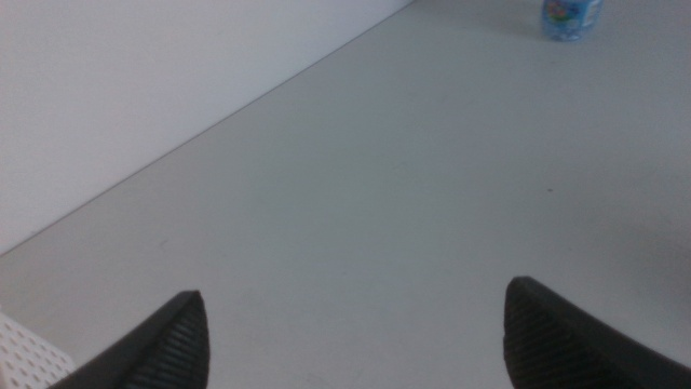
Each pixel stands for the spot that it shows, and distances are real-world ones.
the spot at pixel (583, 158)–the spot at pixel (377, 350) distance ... 11.5 in.
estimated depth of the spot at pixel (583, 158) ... 20.2 in.
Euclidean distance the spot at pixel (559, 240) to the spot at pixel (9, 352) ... 18.5 in.
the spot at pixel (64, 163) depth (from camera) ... 21.5 in.
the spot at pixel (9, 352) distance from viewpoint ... 14.5 in.
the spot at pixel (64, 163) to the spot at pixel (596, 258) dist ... 22.0 in.
